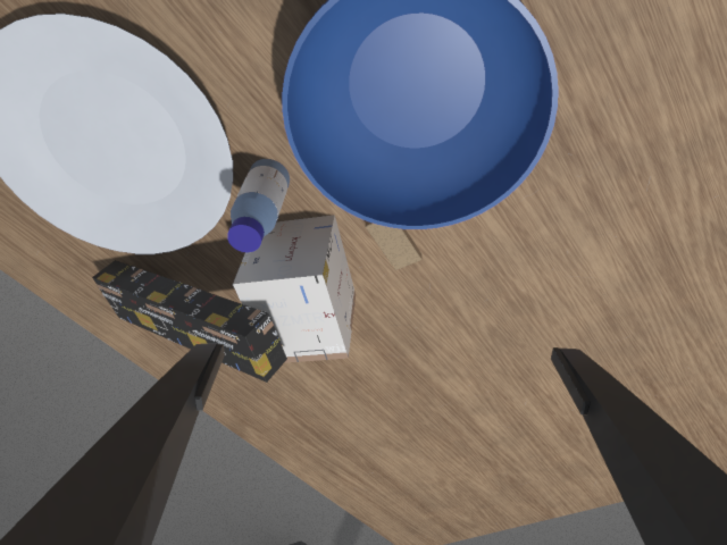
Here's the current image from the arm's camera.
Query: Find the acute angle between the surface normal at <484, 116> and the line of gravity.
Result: Roughly 32 deg.
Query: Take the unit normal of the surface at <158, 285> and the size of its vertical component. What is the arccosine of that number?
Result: Roughly 90 deg.
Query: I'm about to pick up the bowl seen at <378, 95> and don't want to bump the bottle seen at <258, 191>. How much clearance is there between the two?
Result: Roughly 4.7 cm.
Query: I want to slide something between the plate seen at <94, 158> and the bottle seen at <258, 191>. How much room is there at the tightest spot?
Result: Roughly 1.1 cm.
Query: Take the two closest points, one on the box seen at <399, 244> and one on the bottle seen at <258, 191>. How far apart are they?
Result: Roughly 9.0 cm.
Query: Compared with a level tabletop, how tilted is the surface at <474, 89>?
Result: Roughly 0 deg.
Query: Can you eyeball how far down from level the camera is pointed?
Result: Roughly 50 deg.
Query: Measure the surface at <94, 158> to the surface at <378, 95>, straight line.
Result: Roughly 30.1 cm.
